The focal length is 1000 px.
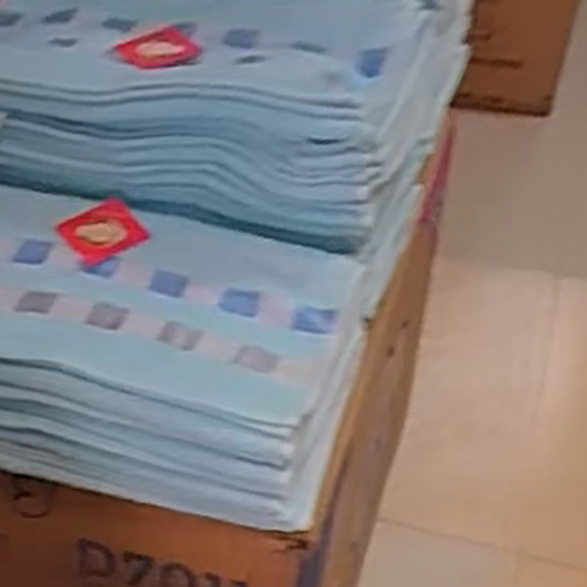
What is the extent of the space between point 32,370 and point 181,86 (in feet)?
0.747

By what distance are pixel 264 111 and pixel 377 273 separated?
160 mm

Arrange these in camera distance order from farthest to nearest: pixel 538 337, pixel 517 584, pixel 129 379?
pixel 538 337, pixel 517 584, pixel 129 379

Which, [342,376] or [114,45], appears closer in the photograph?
[342,376]

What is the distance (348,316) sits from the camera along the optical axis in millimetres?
631

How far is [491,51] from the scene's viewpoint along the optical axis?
2.093 metres

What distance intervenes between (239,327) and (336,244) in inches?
4.20

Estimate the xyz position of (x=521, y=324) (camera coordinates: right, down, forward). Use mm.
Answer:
(329, 51, 1541)

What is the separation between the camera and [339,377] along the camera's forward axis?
624 millimetres

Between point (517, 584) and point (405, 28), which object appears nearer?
point (405, 28)

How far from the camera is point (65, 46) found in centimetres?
76.5

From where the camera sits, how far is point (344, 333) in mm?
626

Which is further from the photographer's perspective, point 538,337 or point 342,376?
point 538,337

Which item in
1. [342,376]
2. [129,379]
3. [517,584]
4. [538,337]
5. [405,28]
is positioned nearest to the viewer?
[129,379]

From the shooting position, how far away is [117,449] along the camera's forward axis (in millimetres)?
574

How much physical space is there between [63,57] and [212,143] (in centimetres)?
15.2

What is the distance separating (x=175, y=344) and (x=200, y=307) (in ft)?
0.127

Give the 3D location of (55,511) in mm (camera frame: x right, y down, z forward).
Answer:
(-149, 136, 609)

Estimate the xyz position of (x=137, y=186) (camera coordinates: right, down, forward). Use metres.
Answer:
(-0.111, -0.075, 0.715)

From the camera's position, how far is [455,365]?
1.422 metres

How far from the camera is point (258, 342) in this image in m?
0.615

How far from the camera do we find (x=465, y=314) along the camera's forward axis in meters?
1.554

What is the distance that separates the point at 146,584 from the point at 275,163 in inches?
11.39
